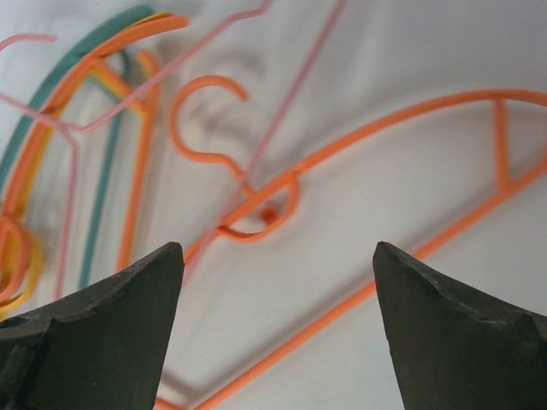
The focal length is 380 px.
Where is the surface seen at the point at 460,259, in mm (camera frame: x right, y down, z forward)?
(115, 33, 226)

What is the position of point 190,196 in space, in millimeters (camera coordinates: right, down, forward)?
(-59, -6, 271)

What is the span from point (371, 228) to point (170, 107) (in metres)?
0.170

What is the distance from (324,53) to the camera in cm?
25.9

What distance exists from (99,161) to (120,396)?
236 mm

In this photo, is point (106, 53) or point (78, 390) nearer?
point (78, 390)

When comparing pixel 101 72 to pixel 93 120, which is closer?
pixel 101 72

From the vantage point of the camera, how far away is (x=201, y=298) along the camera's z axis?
262mm

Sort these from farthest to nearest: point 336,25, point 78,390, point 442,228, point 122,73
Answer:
point 122,73 > point 336,25 > point 442,228 > point 78,390

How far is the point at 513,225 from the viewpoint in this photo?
221 mm

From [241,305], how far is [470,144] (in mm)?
181

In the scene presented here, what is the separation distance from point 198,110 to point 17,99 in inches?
6.52

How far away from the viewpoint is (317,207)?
249mm

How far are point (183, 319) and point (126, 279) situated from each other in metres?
0.173

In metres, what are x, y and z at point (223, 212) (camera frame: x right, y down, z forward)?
(-0.035, 0.005, 0.264)

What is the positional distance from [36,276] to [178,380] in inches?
5.17

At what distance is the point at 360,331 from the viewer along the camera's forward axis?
23.6cm

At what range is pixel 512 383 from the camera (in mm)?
60

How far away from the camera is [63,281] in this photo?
0.288 metres

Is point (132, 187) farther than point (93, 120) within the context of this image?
No

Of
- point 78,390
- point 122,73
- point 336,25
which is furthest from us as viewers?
point 122,73

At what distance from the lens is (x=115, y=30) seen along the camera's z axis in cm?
29.7

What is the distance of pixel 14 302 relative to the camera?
0.275 m
